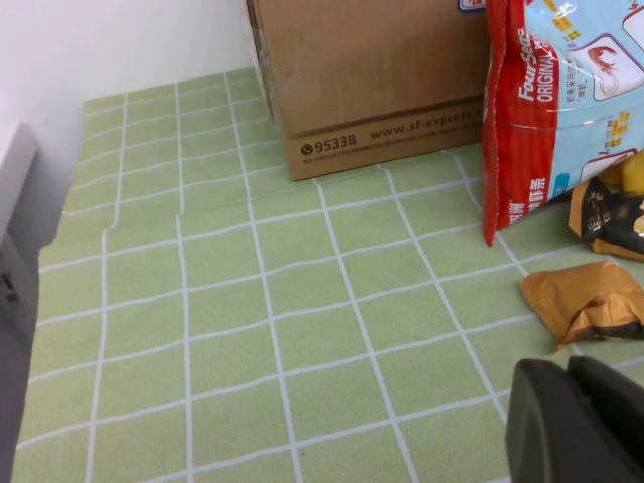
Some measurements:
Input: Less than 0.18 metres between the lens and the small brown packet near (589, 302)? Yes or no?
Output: no
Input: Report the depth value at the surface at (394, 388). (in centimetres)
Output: 29.7 centimetres
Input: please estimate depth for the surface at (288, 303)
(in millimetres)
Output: 350 millimetres
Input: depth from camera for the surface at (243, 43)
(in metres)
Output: 0.585 metres
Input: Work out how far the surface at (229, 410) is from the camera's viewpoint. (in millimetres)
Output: 301 millimetres
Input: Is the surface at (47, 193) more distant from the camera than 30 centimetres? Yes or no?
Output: yes
